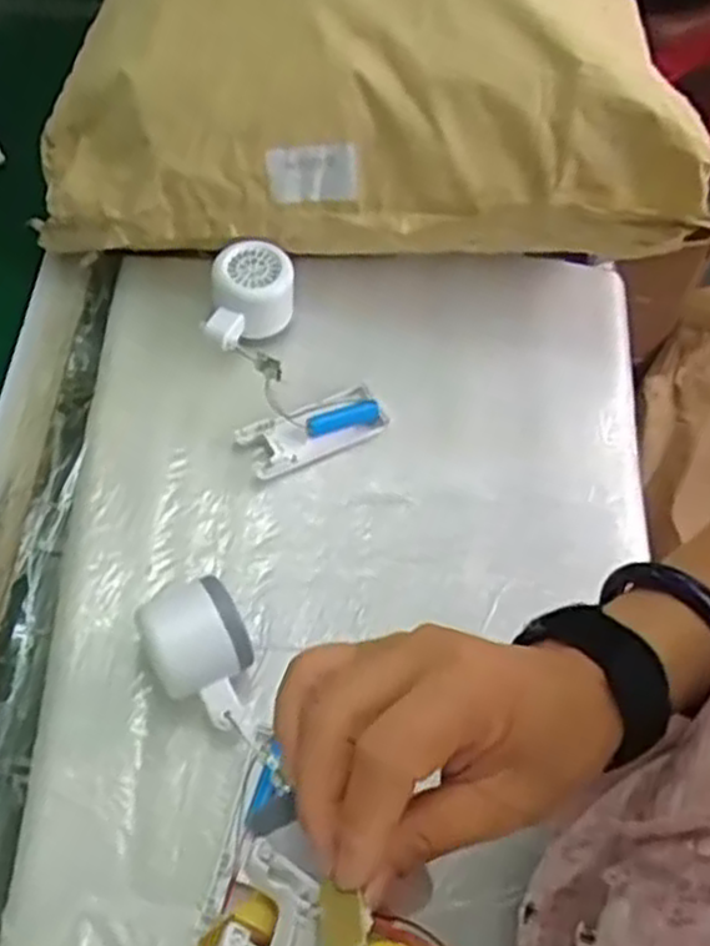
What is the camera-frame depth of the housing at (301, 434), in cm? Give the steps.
Edge pixels: (236, 450), (371, 395)
True size across the line of sight ≈ 9.9 cm
Size in the image = sqrt((371 - 236)^2 + (450 - 395)^2) = 146 px
Focal length ≈ 900 px
Distance = focal length * true size / size in the image = 900 * 9.9 / 146 = 61.0 cm
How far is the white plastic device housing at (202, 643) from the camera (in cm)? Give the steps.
Edge pixels: (172, 585), (239, 728)
True size across the line of sight ≈ 9.1 cm
Size in the image = sqrt((239 - 172)^2 + (728 - 585)^2) = 158 px
Distance = focal length * true size / size in the image = 900 * 9.1 / 158 = 51.8 cm
